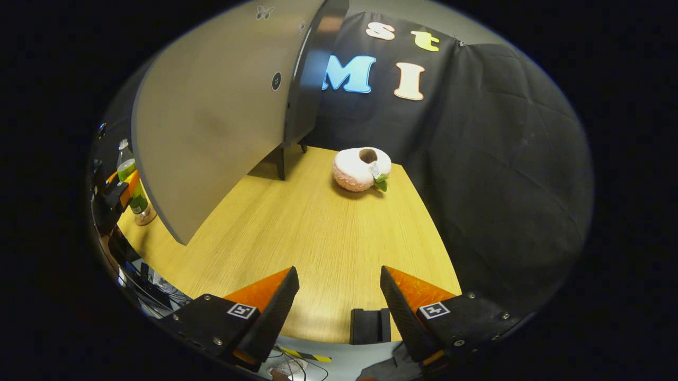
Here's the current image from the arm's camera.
**quick q: the table @ (x=318, y=233) under 60 centimetres from the cam?**
yes

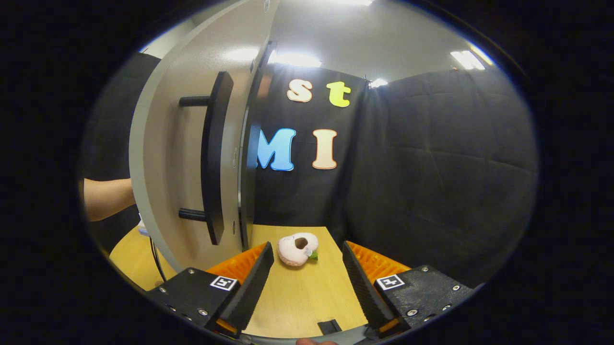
**quick q: the point at (x=355, y=125) under 200 centimetres from the cam?**
yes

